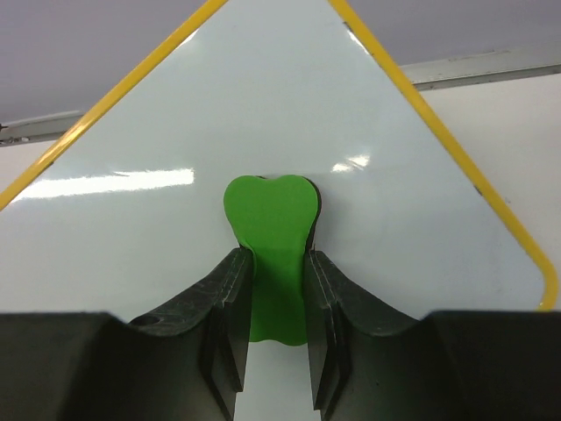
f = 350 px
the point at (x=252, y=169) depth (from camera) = 0.159 m
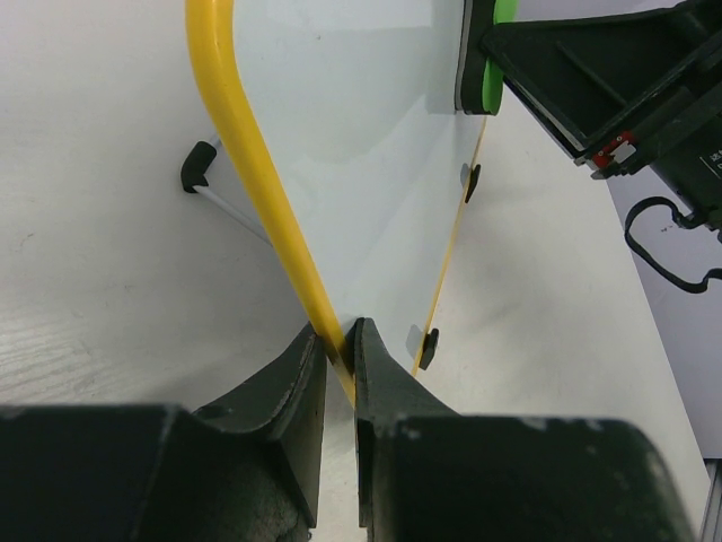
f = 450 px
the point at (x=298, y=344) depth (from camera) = 0.113 m
